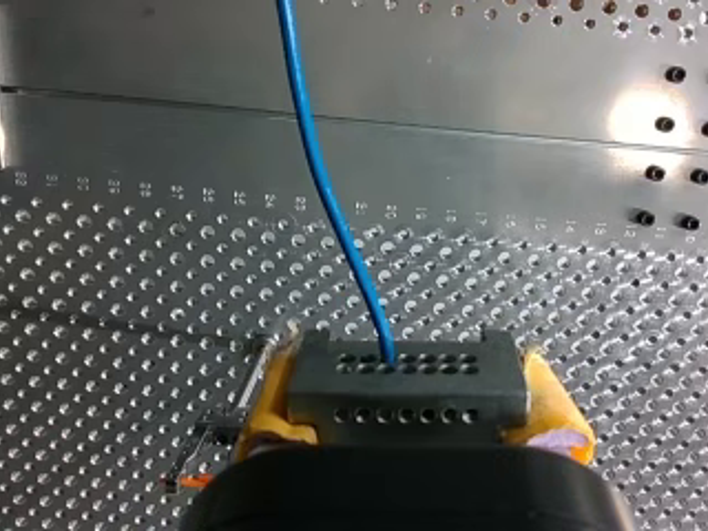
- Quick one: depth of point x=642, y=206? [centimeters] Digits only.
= 43.0
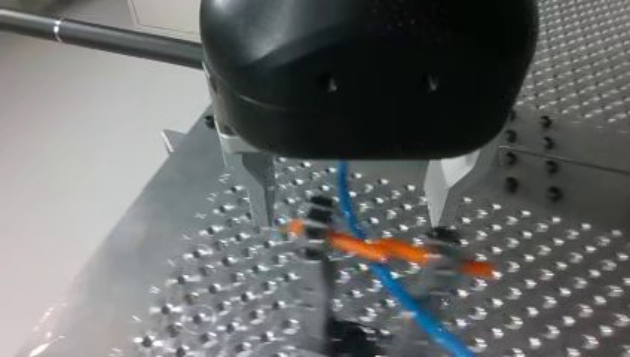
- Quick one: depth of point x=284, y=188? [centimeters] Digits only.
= 32.8
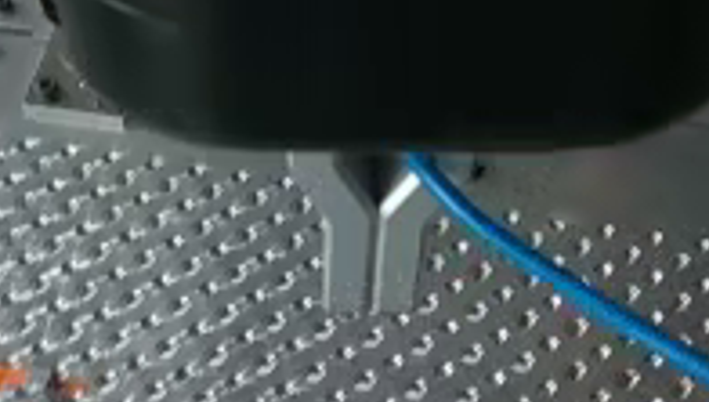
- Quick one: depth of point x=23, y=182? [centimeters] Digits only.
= 48.1
